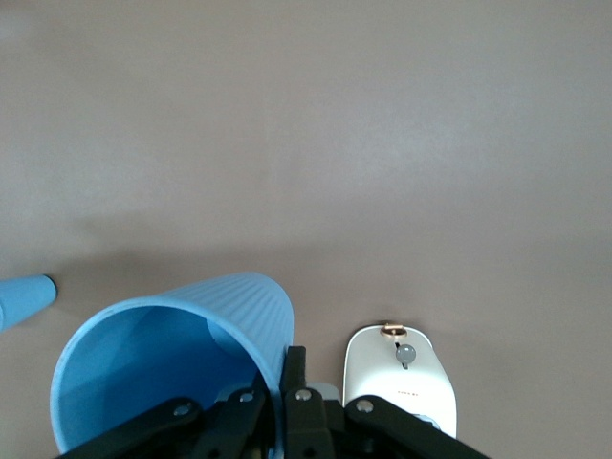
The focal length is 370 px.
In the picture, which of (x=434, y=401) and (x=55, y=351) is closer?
(x=434, y=401)

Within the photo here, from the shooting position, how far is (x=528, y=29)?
52.0cm

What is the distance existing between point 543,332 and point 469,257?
165 millimetres

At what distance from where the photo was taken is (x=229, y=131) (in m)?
0.581

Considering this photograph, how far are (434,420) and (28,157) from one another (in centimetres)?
73.8

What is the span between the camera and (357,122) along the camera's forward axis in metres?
0.560

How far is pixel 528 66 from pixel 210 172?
49.7 cm

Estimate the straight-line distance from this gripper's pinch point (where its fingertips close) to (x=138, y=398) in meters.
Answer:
0.067

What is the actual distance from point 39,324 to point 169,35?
549 mm

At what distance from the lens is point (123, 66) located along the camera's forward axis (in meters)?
0.585

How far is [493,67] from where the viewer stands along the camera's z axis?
531 mm

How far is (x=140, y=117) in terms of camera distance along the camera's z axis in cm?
59.2

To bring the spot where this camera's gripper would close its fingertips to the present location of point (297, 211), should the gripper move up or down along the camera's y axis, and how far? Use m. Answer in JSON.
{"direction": "up", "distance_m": 0.090}

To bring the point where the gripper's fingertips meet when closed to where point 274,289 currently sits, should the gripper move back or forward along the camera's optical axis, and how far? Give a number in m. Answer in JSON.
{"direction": "forward", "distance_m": 0.046}

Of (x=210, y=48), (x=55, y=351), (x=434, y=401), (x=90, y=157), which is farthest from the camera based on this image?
(x=55, y=351)

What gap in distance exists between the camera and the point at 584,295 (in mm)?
556

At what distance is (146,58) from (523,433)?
2.791ft

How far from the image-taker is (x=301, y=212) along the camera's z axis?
58.5cm

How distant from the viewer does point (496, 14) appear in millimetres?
522

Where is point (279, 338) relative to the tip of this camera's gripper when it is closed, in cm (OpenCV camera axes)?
(-0.1, -1.4, -0.7)

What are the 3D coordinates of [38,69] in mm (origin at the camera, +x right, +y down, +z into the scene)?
(-440, -264, 598)

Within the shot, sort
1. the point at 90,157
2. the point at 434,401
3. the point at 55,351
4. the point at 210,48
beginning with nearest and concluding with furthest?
the point at 434,401, the point at 210,48, the point at 90,157, the point at 55,351

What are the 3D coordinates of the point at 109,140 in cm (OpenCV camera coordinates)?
(-32.6, -14.9, 60.2)

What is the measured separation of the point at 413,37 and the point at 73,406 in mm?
583

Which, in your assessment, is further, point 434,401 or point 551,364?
point 551,364

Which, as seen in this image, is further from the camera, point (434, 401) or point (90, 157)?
point (90, 157)

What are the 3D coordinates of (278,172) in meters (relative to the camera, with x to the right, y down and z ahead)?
(-0.046, -0.092, 0.581)
